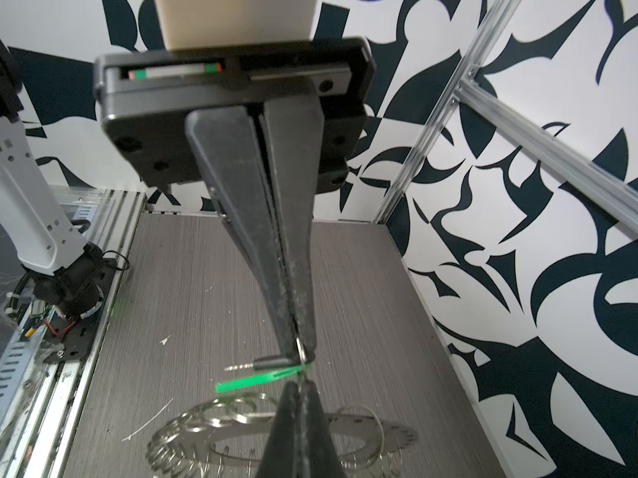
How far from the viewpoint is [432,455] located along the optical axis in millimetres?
490

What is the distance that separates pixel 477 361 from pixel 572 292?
9.12 inches

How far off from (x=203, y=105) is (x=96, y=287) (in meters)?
0.55

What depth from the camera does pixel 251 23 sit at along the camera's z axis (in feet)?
0.29

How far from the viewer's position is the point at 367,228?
858mm

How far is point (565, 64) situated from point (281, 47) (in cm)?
61.4

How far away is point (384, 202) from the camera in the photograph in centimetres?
90.7

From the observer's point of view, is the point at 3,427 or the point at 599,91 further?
the point at 599,91

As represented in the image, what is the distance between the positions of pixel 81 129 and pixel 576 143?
3.087 ft

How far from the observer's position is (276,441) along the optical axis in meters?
0.07

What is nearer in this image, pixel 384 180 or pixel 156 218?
pixel 156 218

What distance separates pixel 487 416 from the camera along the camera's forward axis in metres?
0.58

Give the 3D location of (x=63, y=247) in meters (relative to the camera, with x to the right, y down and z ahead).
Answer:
(-0.362, 0.011, 0.353)

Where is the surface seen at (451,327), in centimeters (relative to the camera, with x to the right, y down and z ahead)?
(32.0, 20.3, 67.9)

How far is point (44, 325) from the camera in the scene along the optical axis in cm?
42.2

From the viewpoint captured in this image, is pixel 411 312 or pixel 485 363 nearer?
pixel 485 363

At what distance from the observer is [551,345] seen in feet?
1.62

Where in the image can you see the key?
(272,364)
